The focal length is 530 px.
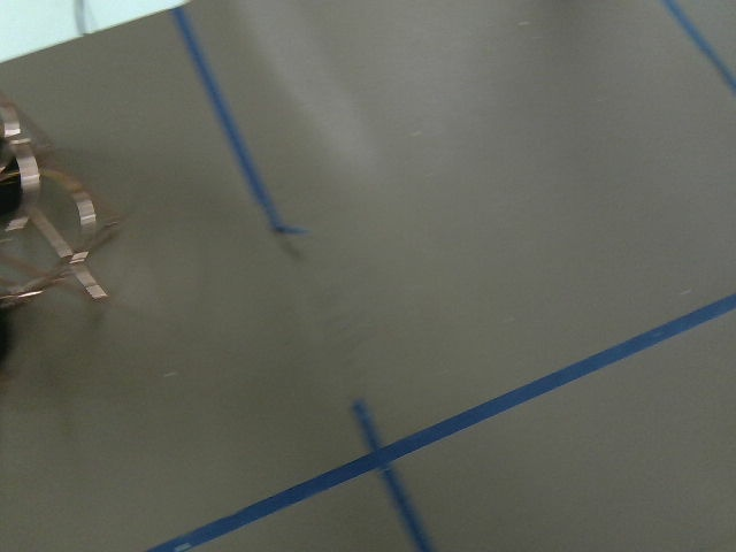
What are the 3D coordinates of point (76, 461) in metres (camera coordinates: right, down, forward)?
(-0.196, 0.123, 0.358)

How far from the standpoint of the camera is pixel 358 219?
40.0cm

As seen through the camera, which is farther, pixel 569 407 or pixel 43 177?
pixel 43 177

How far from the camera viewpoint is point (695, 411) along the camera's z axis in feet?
1.173

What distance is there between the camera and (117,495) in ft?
1.153

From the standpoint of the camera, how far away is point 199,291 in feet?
1.269

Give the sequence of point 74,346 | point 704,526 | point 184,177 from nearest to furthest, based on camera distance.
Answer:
point 704,526 < point 74,346 < point 184,177

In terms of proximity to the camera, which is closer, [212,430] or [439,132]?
[212,430]

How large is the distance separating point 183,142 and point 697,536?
452 mm

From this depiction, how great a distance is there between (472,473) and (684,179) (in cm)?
27.2

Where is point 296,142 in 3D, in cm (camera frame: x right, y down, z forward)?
(-5.7, -10.7, 41.9)

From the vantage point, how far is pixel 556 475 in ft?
1.137

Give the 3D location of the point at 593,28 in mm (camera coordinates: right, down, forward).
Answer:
(187, -209, 444)

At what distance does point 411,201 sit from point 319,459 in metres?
0.195

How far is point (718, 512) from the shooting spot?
33.9 cm

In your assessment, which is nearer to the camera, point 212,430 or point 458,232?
point 212,430

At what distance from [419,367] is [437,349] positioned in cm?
1.8

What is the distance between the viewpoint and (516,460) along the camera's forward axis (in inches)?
13.76

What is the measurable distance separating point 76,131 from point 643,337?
45.6 cm

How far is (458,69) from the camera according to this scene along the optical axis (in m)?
0.434

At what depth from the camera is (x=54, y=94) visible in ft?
1.428

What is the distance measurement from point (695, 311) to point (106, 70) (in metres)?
0.492

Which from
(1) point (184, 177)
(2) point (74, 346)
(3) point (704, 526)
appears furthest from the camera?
(1) point (184, 177)
